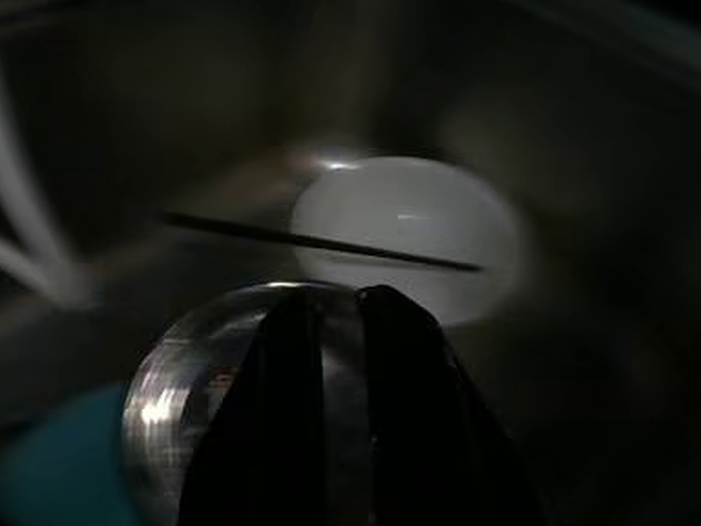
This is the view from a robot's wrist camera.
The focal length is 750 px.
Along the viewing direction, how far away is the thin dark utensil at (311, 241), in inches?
~19.7 inches

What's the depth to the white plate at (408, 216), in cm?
~53.5 centimeters

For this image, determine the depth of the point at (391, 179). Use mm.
~552 millimeters

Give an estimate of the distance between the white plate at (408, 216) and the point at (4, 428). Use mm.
~295 millimeters

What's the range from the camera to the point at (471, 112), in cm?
~52.2 centimeters

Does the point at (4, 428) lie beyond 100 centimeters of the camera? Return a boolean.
False

